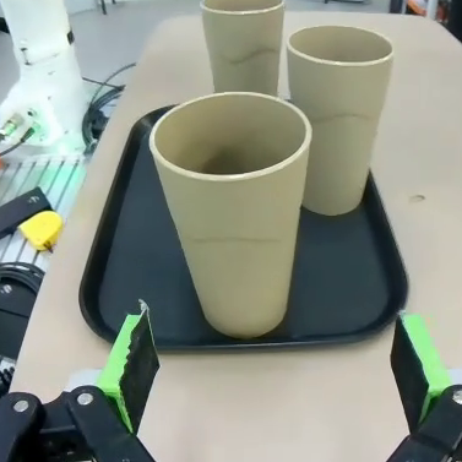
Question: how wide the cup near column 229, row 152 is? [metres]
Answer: 0.074

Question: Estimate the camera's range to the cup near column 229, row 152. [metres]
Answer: 0.287

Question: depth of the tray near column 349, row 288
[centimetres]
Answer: 34.6

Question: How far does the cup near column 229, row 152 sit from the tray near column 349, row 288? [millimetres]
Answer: 148

